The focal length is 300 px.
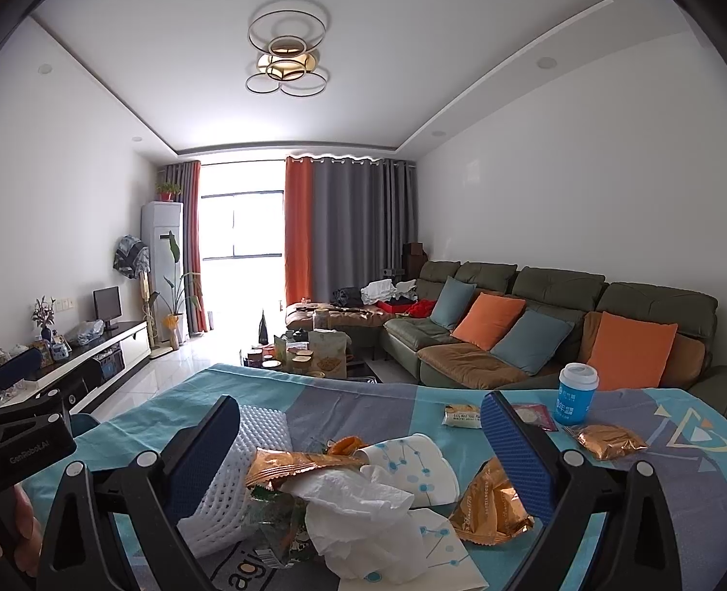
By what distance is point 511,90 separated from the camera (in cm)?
169.0

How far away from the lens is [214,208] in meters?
3.267

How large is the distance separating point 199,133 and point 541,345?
3.374 metres

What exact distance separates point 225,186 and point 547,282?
3530mm

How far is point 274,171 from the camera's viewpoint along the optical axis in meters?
3.347

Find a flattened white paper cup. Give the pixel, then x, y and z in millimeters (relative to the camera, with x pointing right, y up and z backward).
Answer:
(408, 464), at (37, -136, -211)

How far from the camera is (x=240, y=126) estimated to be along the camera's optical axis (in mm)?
2422

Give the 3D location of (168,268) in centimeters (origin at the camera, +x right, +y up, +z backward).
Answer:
(-206.6, 31.5, -266.2)

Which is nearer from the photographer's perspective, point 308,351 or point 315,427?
point 315,427

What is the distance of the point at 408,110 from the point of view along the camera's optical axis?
7.783ft

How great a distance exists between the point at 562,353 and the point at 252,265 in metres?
3.370

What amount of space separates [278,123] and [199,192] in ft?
4.283

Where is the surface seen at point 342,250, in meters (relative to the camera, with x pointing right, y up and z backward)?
(-0.249, 0.543, -3.554)

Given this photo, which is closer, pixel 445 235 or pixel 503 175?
pixel 503 175

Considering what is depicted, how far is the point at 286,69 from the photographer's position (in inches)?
64.03

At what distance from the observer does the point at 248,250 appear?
136.72 inches

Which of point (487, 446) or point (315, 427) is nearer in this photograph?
point (487, 446)

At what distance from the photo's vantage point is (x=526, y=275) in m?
1.670
